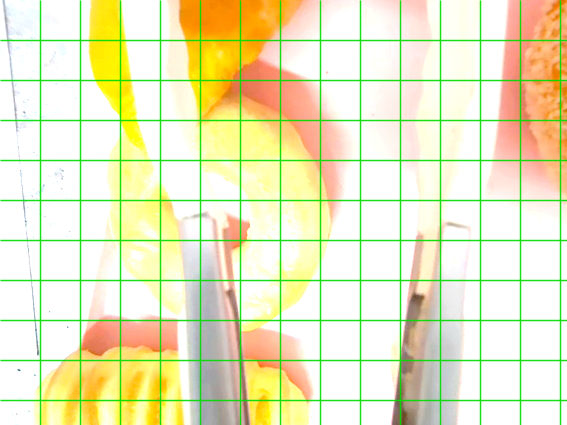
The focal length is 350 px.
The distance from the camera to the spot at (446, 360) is 2.8 inches.
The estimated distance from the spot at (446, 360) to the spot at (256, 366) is 5.2 inches.
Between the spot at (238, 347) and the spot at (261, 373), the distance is 4.9 inches.
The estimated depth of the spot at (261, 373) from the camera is 7.2 inches.
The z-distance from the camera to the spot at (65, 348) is 9.6 inches.
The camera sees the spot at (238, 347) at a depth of 2.8 inches.
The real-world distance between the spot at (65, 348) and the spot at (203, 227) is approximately 8.8 inches.
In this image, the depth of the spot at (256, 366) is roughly 7.3 inches.
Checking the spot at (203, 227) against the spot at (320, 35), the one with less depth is the spot at (203, 227).
